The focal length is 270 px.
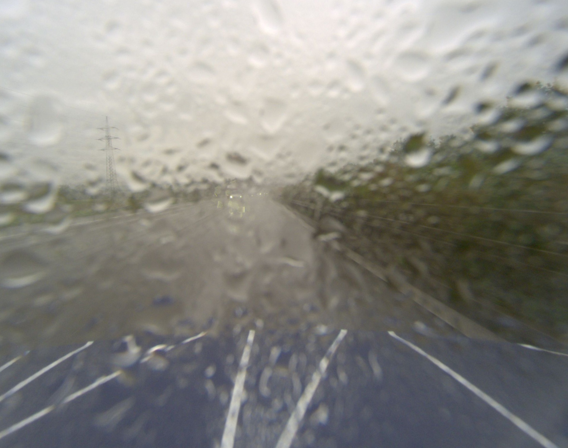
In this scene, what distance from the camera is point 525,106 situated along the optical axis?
3043 centimetres

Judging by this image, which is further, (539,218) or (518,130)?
(518,130)

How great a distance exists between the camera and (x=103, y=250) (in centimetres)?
782

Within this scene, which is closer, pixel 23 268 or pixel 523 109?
pixel 23 268

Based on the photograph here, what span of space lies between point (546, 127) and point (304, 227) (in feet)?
111

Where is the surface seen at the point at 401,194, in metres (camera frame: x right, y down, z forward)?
(3.53, -0.95, 8.79)

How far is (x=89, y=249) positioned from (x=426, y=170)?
10.7 m

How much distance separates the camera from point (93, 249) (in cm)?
786

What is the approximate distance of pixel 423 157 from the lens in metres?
49.3

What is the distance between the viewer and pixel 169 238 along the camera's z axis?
9.82 meters

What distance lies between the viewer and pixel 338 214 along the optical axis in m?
10.4

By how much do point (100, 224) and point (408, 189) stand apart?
610 inches

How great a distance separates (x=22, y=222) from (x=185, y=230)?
462 inches

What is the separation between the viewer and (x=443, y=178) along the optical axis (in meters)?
8.22

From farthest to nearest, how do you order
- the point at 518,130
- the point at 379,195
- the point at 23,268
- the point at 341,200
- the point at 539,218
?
the point at 518,130 > the point at 341,200 > the point at 379,195 > the point at 23,268 > the point at 539,218

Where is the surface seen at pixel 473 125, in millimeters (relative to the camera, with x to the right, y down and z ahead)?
(24258, -13089, 37191)

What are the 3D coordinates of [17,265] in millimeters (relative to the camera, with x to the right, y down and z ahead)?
(-6628, 1041, 6096)

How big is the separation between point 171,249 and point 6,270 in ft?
12.4

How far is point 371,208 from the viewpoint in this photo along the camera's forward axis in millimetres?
8213

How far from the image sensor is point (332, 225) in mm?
11547

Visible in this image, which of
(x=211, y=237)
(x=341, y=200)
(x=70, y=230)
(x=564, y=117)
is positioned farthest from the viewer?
(x=564, y=117)

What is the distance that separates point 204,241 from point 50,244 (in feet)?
18.0

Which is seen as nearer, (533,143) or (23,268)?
(23,268)
